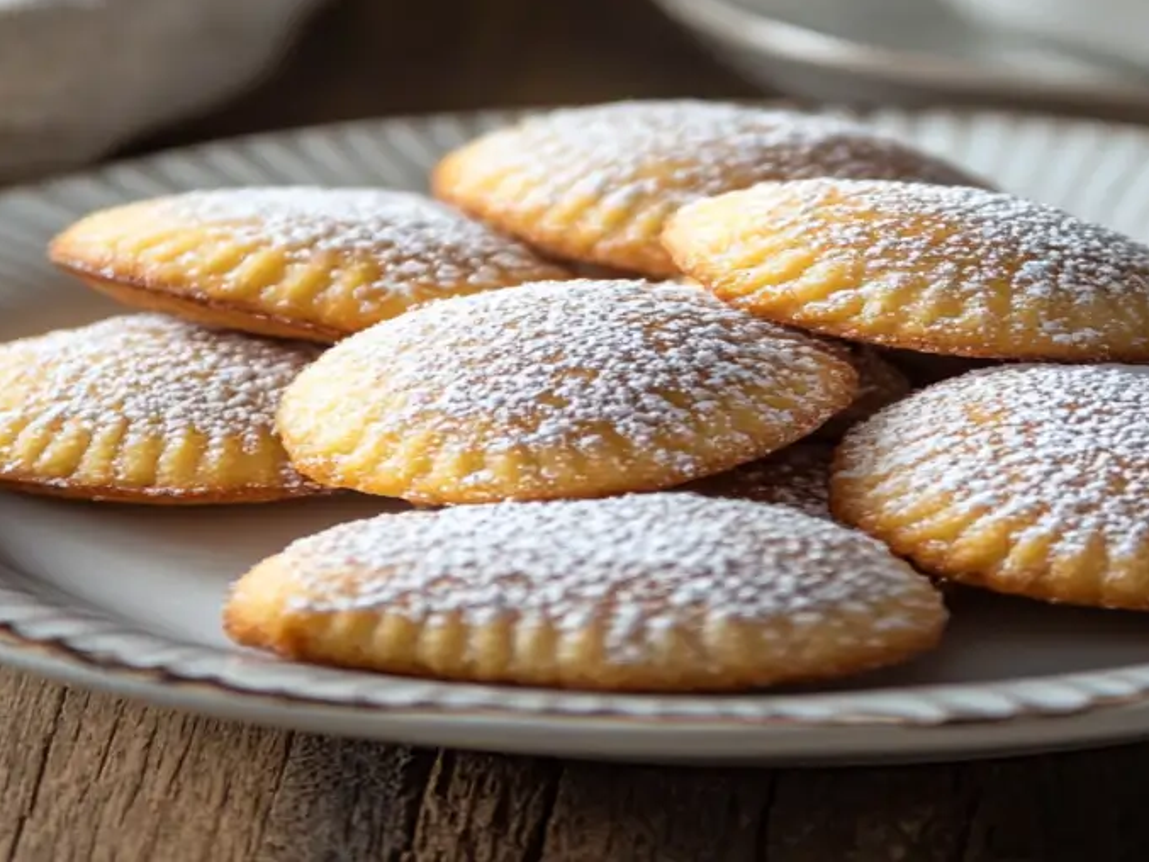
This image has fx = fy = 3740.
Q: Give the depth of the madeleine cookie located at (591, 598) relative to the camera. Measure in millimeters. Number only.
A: 360
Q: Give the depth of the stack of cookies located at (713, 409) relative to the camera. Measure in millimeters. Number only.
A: 393
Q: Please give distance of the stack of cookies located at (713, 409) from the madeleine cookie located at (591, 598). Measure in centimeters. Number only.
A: 4
